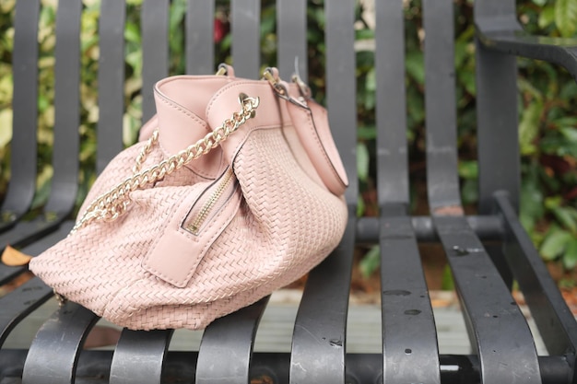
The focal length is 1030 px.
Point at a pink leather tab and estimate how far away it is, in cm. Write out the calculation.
Pixel: (187, 244)
Edge pixels: (155, 275), (238, 188)
Size in pixels = √((238 − 155)² + (275 − 188)²) = 120 px
Real size ≈ 12.7 cm
Depth = focal length × real size ÷ size in pixels = 1030 × 12.7 ÷ 120 = 109.0 cm
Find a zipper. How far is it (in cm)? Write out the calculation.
Pixel: (211, 203)
Edge pixels: (188, 230), (233, 172)
Size in pixels = √((233 − 188)² + (230 − 172)²) = 73 px
Real size ≈ 7.9 cm
Depth = focal length × real size ÷ size in pixels = 1030 × 7.9 ÷ 73 = 111.5 cm
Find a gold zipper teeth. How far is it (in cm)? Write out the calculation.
Pixel: (210, 203)
Edge pixels: (191, 231), (231, 169)
Size in pixels = √((231 − 191)² + (231 − 169)²) = 74 px
Real size ≈ 7.9 cm
Depth = focal length × real size ÷ size in pixels = 1030 × 7.9 ÷ 74 = 110.0 cm
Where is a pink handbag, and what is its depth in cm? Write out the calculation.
Pixel: (206, 205)
Edge pixels: (71, 299), (325, 117)
Size in pixels = √((325 − 71)² + (299 − 117)²) = 312 px
Real size ≈ 34.7 cm
Depth = focal length × real size ÷ size in pixels = 1030 × 34.7 ÷ 312 = 114.6 cm
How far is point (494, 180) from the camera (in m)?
1.567
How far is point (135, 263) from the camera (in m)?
1.109
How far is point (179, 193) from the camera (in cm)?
112.1
